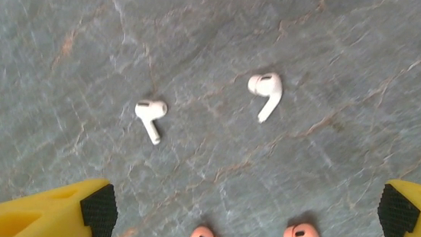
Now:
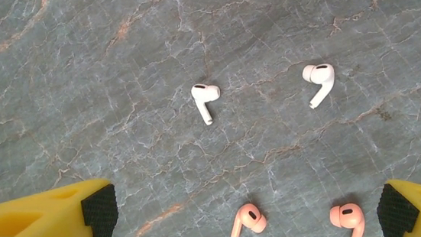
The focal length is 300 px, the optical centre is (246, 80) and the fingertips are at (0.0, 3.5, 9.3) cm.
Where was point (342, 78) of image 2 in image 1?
[291, 87]
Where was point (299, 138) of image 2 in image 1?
[249, 154]
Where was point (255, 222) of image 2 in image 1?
out of view
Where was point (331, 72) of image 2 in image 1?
[278, 82]
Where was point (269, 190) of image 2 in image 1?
[222, 211]
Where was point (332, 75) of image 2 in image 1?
[279, 85]
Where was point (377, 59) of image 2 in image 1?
[326, 65]
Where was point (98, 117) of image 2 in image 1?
[48, 139]
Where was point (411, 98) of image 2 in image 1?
[364, 106]
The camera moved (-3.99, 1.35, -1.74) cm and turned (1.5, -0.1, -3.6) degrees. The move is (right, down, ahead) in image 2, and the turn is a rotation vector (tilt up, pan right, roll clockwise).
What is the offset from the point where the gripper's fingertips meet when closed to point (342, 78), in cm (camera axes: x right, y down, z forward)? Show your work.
In image 1: (291, 87)
Lens distortion: small
Without the rotation = (291, 87) rotated by (-1.5, 0.1, 3.6) degrees = (291, 98)
Parallax in x = 291 - 342 = -51 px
Pixels from centre = 291 - 246 = 45 px
Depth = (focal length · move right - pixels from centre · move ahead) / parallax = (300 · (-3.99) - 45 · (-1.74)) / (-51) = (-1197 - (-78.3)) / (-51) = -1118.7 / (-51) = 21.9 cm
Right of the camera = (x - centre x) · depth / focal length = (342 - 246) · 21.9 / 300 = 7.0 cm
Down from the camera = (y - centre y) · depth / focal length = (78 - 80) · 21.9 / 300 = -0.1 cm
Offset = (right, down, depth) - fingertips = (7.0, -0.1, 21.9) - (0.0, 3.5, 9.3) = (7.0, -3.6, 12.6) cm
Between the fingers? no
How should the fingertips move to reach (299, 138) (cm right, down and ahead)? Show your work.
In image 1: (249, 154)
Lens distortion: small
Without the rotation = (249, 154) rotated by (-1.5, 0.1, 3.6) degrees = (245, 162)
Parallax in x = 245 - 299 = -54 px
Pixels from centre = 245 - 246 = -1 px
Depth = (focal length · move right - pixels from centre · move ahead) / parallax = (300 · (-3.99) - (-1) · (-1.74)) / (-54) = (-1197 - 1.74) / (-54) = -1198.74 / (-54) = 22.2 cm
Right of the camera = (x - centre x) · depth / focal length = (299 - 246) · 22.2 / 300 = 3.9 cm
Down from the camera = (y - centre y) · depth / focal length = (138 - 80) · 22.2 / 300 = 4.3 cm
Offset = (right, down, depth) - fingertips = (3.9, 4.3, 22.2) - (0.0, 3.5, 9.3) = (3.9, 0.8, 12.9) cm
Between the fingers? no
